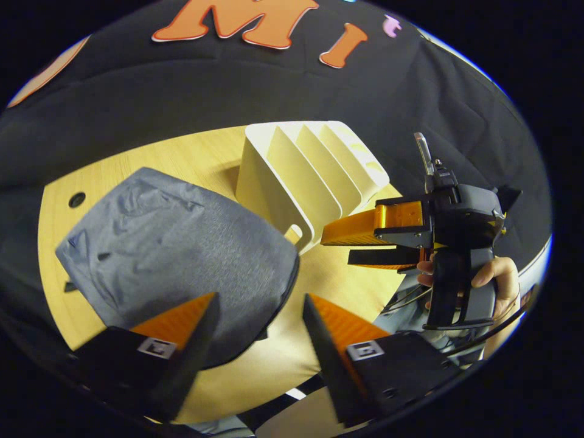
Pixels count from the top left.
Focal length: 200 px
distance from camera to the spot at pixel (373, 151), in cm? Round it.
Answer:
Approximately 125 cm
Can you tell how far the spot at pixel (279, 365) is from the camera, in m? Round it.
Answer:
Approximately 0.28 m
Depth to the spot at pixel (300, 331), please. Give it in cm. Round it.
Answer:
Approximately 33 cm
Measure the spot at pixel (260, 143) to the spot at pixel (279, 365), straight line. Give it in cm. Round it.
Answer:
Approximately 52 cm
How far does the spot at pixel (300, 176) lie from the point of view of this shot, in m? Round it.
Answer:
Approximately 0.39 m
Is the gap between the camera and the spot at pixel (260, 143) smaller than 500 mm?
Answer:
Yes
